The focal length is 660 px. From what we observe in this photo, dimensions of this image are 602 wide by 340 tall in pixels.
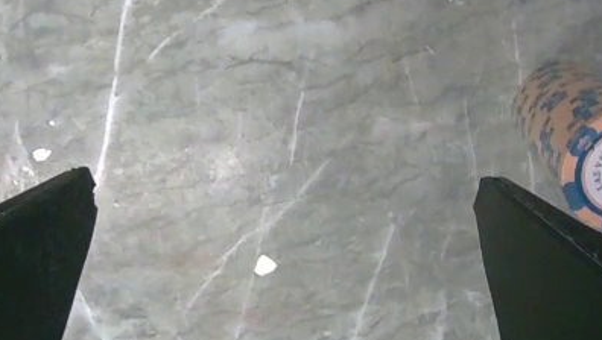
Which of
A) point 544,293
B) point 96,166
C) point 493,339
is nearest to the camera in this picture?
point 544,293

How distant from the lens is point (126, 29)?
0.849 feet

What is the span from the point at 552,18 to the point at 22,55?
211 millimetres

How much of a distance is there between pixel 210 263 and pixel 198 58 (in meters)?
0.092

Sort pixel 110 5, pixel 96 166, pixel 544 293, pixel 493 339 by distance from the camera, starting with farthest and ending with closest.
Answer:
pixel 493 339 → pixel 96 166 → pixel 110 5 → pixel 544 293

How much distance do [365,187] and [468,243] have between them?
0.051 m

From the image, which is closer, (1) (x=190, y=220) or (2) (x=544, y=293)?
(2) (x=544, y=293)

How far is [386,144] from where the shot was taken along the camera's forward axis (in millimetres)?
270

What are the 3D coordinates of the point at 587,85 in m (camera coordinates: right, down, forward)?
(0.096, -0.029, 0.219)

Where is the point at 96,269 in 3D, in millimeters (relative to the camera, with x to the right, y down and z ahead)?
(-91, 44, 300)

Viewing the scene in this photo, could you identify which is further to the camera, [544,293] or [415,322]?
[415,322]

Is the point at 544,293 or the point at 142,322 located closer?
the point at 544,293

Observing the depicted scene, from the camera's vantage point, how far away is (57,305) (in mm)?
132

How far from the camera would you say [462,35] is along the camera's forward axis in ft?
0.827

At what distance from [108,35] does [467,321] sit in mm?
197

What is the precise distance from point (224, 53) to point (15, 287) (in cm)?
16.3

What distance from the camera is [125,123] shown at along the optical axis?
274 millimetres

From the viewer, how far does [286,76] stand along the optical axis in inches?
10.33

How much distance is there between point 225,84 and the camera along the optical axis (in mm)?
265

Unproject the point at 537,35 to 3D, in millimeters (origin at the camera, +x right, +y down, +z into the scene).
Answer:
(92, -52, 250)

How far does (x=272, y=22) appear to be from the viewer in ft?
0.835

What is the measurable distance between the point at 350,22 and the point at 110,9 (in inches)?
3.74

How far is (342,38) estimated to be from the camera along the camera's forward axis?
0.838ft
